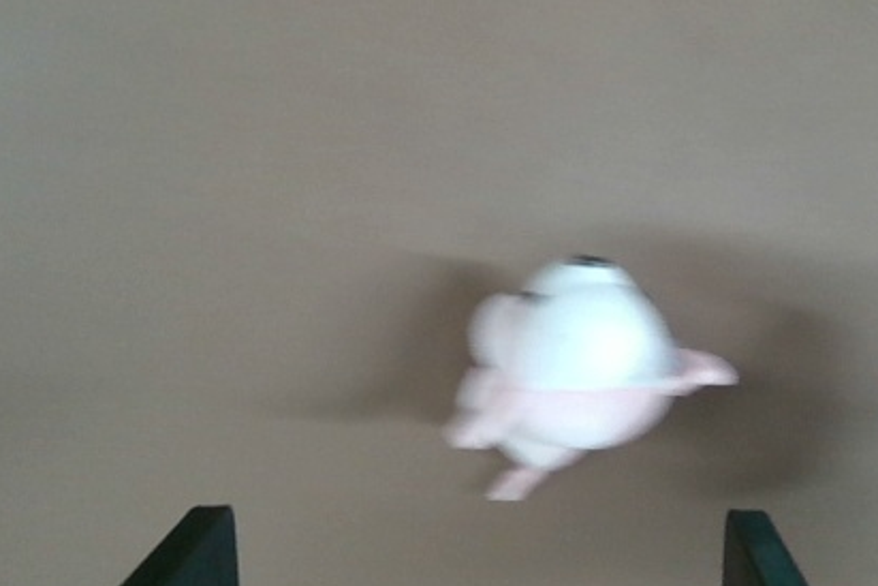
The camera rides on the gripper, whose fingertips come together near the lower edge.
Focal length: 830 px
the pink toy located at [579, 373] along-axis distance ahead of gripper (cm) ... 29.1
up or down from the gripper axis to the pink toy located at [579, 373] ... down
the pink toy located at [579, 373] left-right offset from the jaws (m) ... 0.036 right
